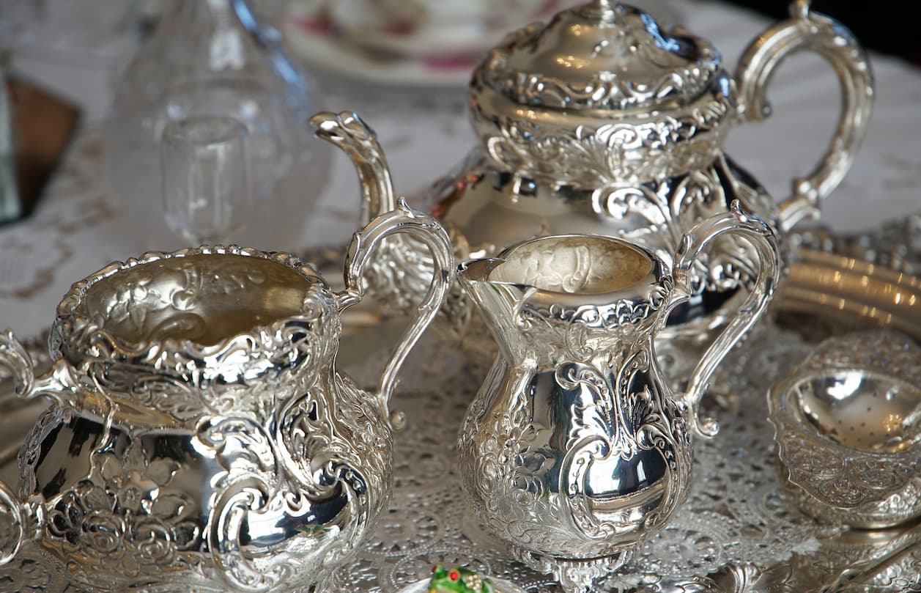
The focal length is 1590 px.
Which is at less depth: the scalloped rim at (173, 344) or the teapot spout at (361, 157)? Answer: The scalloped rim, I think.
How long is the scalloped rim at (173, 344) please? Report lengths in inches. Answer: Roughly 3.8 inches at its longest.
